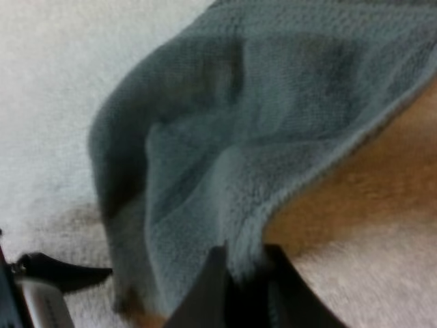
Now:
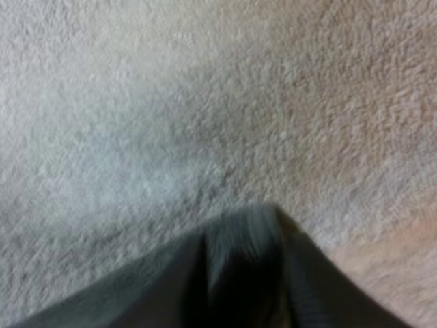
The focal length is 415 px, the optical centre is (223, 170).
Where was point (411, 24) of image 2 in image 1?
out of view
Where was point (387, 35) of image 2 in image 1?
out of view
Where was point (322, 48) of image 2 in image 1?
out of view
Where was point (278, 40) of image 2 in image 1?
out of view
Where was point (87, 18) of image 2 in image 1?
out of view
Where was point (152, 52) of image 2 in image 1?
out of view
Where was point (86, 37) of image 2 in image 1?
out of view
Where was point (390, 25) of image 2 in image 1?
out of view
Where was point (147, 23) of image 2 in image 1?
out of view
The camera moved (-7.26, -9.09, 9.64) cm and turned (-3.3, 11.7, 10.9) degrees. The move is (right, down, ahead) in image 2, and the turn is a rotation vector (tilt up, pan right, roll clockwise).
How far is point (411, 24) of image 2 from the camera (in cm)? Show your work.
Same point in image 1: out of view, so can't triangulate
Depth ≈ 19.1 cm
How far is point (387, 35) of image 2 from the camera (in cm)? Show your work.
Same point in image 1: out of view, so can't triangulate
Depth ≈ 19.4 cm
